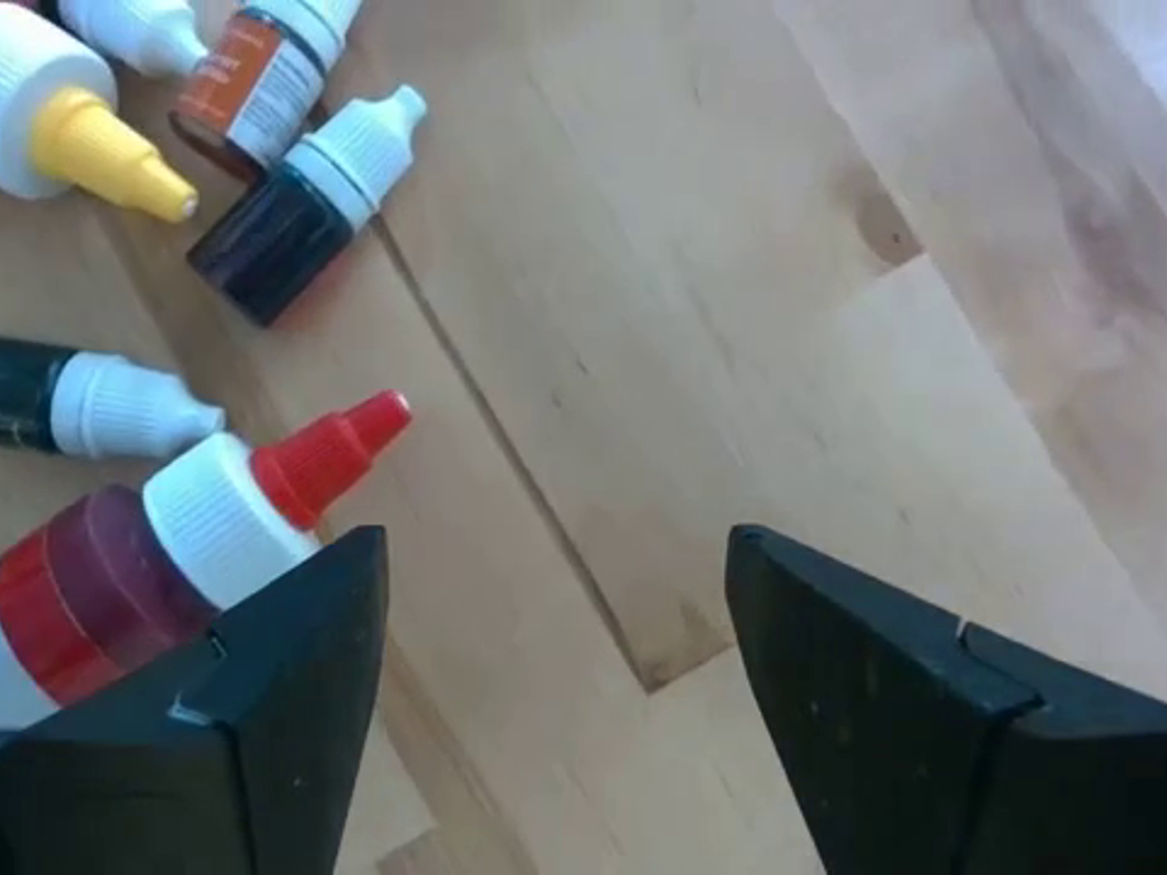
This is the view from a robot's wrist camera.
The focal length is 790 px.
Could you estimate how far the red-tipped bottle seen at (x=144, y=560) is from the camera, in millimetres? ~112 millimetres
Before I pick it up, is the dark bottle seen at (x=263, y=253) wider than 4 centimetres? nope
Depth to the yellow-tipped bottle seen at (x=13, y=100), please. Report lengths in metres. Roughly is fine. ~0.12 metres
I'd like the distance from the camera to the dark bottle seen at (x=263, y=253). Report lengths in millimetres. ~131 millimetres
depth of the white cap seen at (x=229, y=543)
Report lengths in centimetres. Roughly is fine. ~12 centimetres
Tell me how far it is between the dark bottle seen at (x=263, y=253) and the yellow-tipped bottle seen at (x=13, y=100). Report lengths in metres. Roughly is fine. ~0.04 metres
